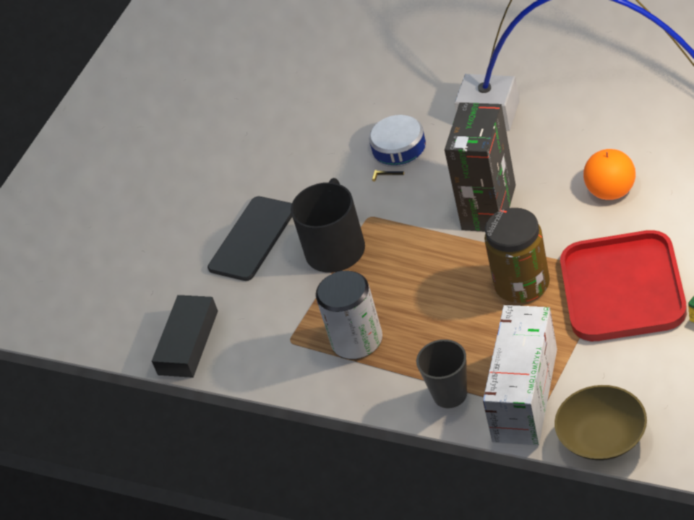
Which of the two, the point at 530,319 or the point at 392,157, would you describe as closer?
the point at 530,319

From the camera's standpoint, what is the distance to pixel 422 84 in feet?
8.94

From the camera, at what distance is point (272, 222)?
256.4cm

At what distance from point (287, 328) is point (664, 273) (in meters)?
0.54

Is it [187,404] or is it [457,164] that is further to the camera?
[187,404]

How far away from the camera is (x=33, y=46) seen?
4.54 metres

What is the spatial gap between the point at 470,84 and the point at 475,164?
0.28 meters

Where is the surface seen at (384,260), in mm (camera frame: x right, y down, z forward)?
(55, 1, 2475)

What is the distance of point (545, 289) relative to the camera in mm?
2364

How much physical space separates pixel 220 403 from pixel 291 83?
646 mm

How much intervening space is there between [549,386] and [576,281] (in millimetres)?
188

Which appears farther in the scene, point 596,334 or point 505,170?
point 505,170

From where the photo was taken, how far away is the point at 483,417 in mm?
2247

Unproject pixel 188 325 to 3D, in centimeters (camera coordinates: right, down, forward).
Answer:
(-22.7, 9.3, 242.2)

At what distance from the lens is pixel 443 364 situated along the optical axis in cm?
227.4

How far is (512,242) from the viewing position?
2284mm

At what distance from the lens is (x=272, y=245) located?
2535mm
